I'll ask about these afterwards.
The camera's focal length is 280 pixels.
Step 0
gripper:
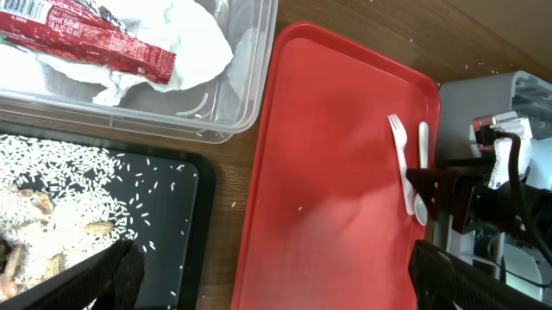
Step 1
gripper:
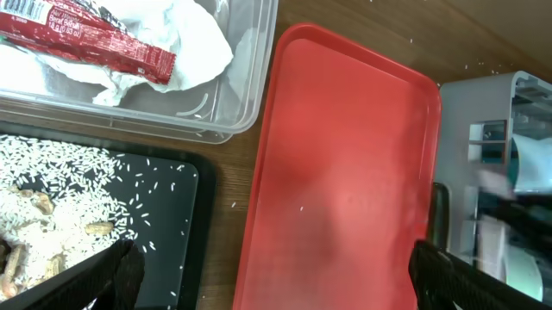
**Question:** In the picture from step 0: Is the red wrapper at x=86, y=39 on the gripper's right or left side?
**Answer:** Left.

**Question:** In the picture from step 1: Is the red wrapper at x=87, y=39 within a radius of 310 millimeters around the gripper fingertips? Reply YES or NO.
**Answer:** YES.

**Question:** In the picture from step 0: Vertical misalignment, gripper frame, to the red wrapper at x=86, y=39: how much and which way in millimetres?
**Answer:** Up by 60 millimeters.

